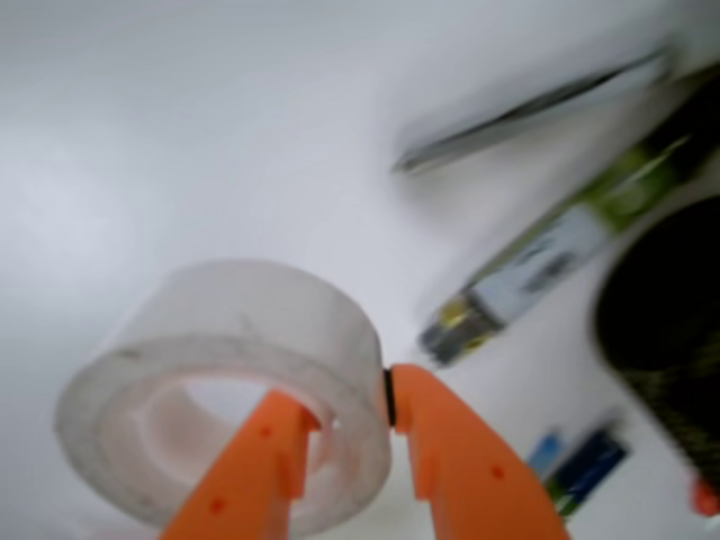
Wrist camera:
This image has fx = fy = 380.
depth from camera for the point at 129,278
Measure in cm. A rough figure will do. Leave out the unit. 14
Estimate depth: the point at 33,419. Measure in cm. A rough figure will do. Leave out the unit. 16
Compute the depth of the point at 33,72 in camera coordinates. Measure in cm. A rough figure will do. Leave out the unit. 11
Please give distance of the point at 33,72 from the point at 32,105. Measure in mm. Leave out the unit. 9
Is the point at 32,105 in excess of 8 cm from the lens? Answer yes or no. yes
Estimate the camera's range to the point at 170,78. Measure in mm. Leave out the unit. 112
